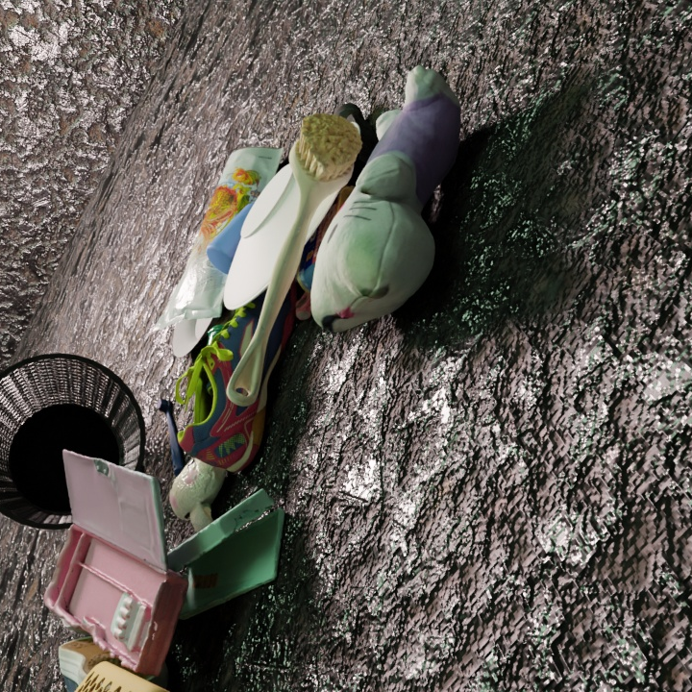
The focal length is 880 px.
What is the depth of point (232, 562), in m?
0.789
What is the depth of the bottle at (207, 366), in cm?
102.6
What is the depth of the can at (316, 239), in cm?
83.3
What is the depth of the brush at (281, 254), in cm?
77.0
